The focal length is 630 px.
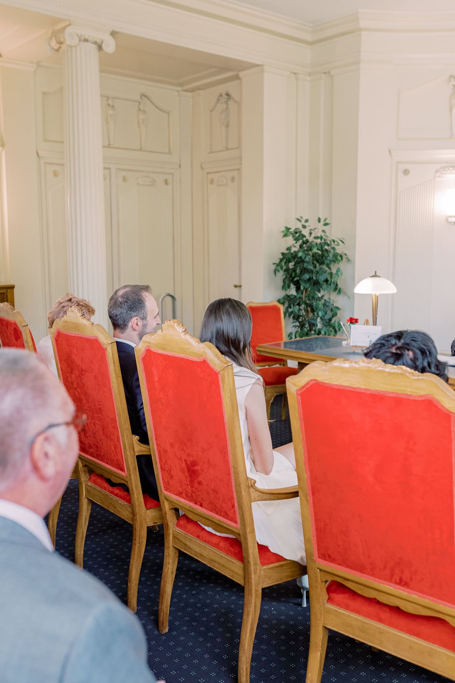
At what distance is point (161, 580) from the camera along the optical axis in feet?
8.70

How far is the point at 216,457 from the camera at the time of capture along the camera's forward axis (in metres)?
2.09

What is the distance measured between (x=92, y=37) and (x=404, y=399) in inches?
197

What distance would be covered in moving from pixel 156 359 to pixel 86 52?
4141 millimetres

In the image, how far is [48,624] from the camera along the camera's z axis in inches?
26.4

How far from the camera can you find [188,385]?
2.11 metres

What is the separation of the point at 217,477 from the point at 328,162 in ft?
18.7

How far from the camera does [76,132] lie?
5.46 metres

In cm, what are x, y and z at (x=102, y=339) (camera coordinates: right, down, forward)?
(-49, -1, 248)

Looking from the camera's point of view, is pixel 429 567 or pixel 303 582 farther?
pixel 303 582

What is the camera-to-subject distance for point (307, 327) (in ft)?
22.8

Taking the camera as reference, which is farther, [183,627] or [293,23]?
[293,23]

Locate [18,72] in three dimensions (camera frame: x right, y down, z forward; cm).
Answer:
(-216, -278, 647)

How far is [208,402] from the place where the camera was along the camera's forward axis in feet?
6.70

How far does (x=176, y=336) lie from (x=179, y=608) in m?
1.22

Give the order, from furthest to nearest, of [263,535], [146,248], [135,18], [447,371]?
[146,248]
[135,18]
[447,371]
[263,535]

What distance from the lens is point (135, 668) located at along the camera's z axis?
71 cm

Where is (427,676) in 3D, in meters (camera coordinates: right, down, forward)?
(0.68, 1.14, 2.13)

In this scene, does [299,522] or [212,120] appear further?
[212,120]

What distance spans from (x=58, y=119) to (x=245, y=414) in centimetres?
565

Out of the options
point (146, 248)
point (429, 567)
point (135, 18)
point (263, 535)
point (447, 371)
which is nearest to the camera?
point (429, 567)

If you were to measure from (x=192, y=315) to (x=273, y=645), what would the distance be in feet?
20.3

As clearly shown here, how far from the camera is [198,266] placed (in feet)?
26.8
